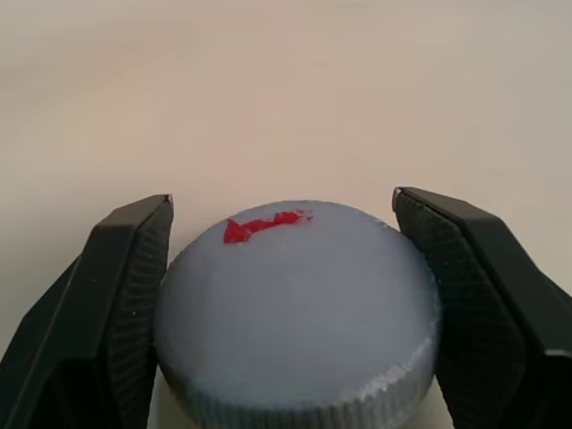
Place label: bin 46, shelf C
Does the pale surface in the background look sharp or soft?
Soft and slightly blurry
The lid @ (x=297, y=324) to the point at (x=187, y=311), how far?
18 mm.
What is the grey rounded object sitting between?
Two black gripper fingers
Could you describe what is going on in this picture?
A grey, cap-like object with a ribbed side sits between two black gripper fingers. There is an irregular red mark near the far edge of its smooth top. Behind it is a plain, pale cream surface.
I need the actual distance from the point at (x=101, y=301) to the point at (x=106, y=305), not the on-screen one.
1 mm.
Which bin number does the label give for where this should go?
Bin 46
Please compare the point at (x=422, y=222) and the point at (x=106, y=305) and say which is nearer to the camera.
The point at (x=106, y=305).
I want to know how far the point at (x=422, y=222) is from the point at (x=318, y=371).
35 mm.
